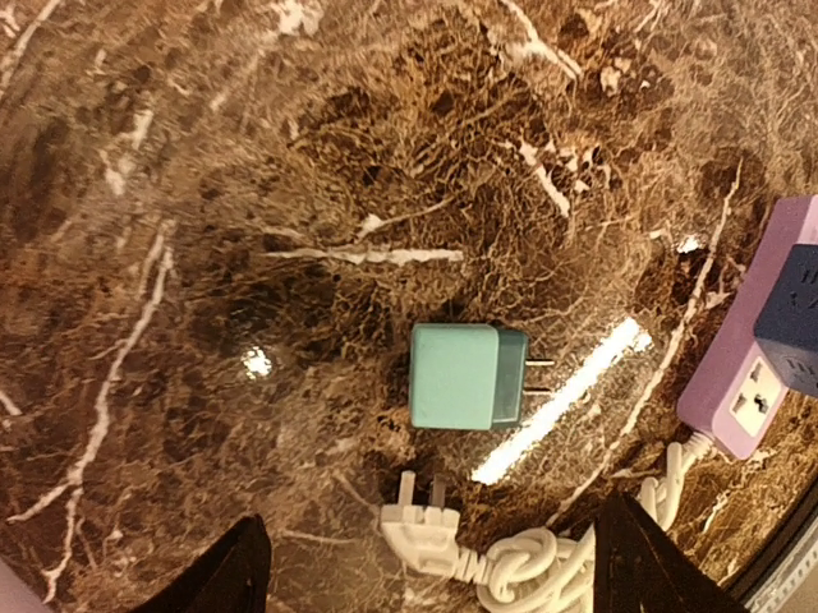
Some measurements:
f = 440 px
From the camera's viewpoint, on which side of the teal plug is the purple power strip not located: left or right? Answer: left
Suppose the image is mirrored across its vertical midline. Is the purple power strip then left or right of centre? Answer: left
